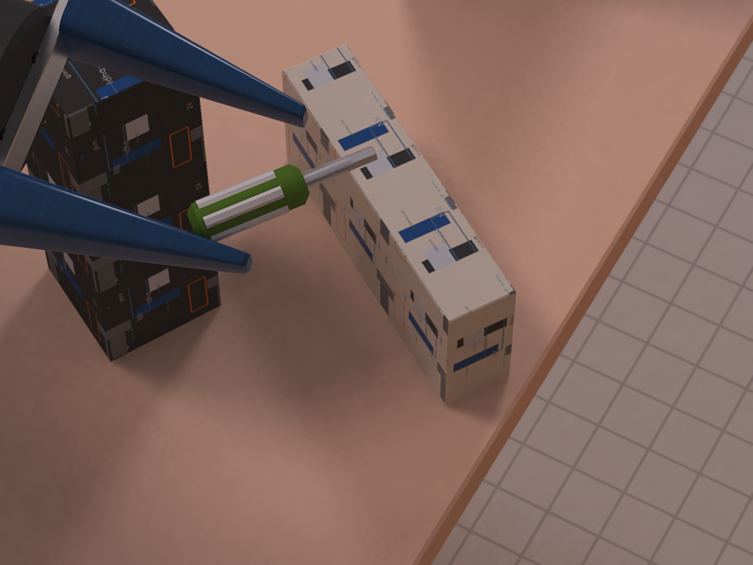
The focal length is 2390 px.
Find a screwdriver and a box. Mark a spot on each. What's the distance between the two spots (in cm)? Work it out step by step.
Screwdriver: at (265, 196), depth ≈ 92.2 cm
Box: at (402, 229), depth ≈ 120.6 cm
Gap in the image plane ≈ 5.6 cm
Depth gap = 120.6 - 92.2 = 28.4 cm
Distance = √(gap in the image plane² + depth gap²) = √(5.6² + 28.4²) = 28.9 cm
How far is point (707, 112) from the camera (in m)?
1.379
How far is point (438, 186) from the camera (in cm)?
122.1
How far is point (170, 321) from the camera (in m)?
1.260
